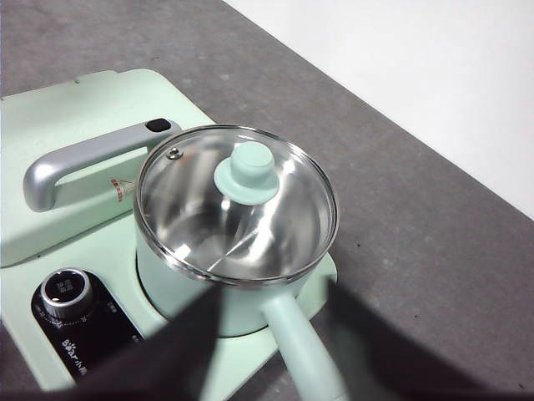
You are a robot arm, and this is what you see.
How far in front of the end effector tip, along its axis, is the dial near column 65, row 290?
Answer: 5 inches
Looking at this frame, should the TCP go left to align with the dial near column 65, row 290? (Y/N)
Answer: Y
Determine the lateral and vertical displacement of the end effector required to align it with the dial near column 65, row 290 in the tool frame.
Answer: 6 inches left; 4 inches down
